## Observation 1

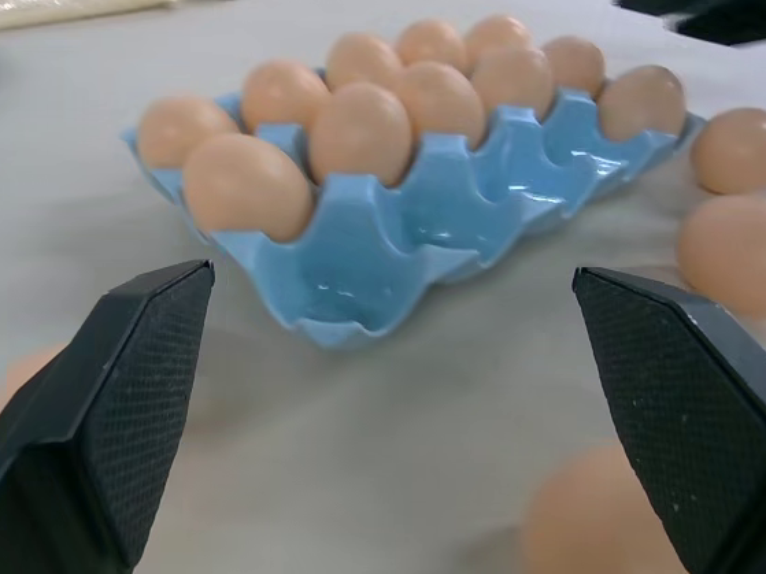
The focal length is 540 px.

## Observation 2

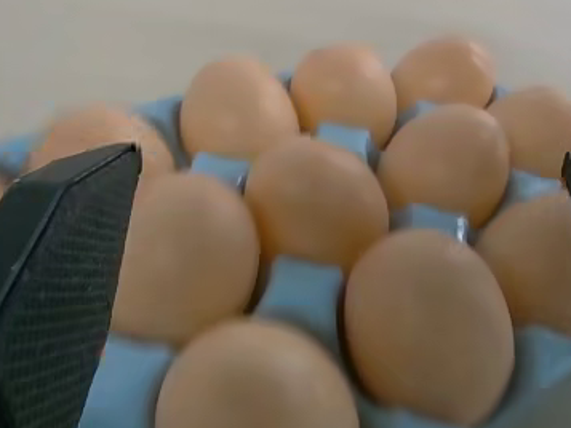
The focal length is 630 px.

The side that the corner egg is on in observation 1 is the left.
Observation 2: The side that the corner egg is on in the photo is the right.
